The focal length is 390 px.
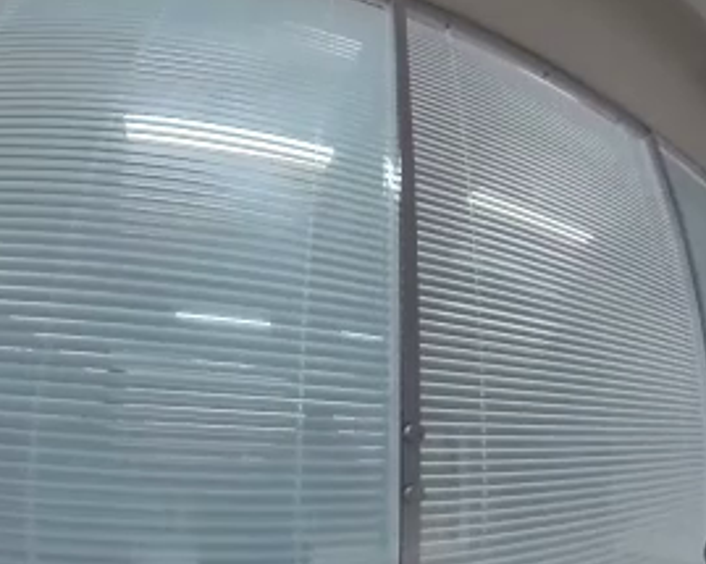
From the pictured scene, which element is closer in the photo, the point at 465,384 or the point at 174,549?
the point at 174,549

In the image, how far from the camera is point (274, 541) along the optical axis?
0.45m

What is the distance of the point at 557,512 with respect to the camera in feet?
1.95

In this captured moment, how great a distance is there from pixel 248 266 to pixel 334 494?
370mm

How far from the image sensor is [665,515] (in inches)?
26.74

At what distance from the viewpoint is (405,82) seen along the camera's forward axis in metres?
0.93

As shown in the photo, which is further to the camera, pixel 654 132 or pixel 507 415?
pixel 654 132

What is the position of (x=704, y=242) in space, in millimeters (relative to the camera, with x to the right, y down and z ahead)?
(1255, -227, 1185)

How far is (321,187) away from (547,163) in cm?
63.5

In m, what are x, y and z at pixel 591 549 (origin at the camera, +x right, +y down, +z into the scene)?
(0.483, 0.504, 0.581)

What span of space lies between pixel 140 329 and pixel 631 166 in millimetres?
1472

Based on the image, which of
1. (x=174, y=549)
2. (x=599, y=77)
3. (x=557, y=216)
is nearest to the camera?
(x=174, y=549)

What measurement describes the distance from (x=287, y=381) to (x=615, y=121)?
4.850ft

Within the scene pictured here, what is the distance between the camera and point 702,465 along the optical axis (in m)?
0.79

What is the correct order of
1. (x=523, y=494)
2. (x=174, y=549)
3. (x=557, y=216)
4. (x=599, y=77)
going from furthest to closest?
(x=599, y=77) → (x=557, y=216) → (x=523, y=494) → (x=174, y=549)

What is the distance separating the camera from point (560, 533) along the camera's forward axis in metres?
0.58

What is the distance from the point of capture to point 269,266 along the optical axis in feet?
2.07

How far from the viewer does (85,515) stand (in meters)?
0.40

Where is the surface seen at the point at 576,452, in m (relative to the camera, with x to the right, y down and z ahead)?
(0.447, 0.317, 0.662)

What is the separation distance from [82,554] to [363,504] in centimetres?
39.7

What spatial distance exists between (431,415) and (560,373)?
1.064ft

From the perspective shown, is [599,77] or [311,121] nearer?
[311,121]

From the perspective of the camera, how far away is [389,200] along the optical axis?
75.5cm
